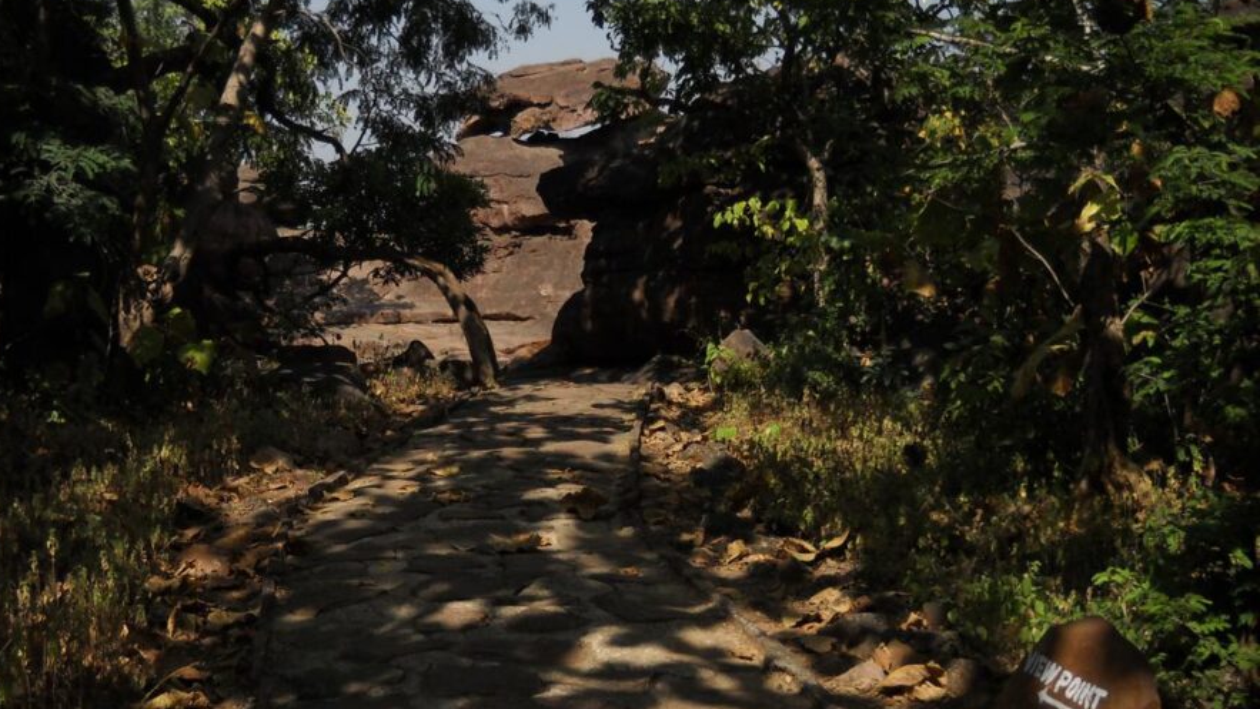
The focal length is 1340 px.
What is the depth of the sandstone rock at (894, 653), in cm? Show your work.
Endpoints: (874, 661), (913, 648)
Actual size ≈ 18.3 cm
Apparent size = √((913 − 874)² + (661 − 648)²) = 41 px
Depth = focal length × actual size ÷ apparent size = 1340 × 18.3 ÷ 41 = 598.1 cm
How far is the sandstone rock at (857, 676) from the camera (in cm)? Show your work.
Endpoints: (833, 689), (879, 664)
Actual size ≈ 22.7 cm
Apparent size = √((879 − 833)² + (689 − 664)²) = 52 px
Depth = focal length × actual size ÷ apparent size = 1340 × 22.7 ÷ 52 = 585.0 cm
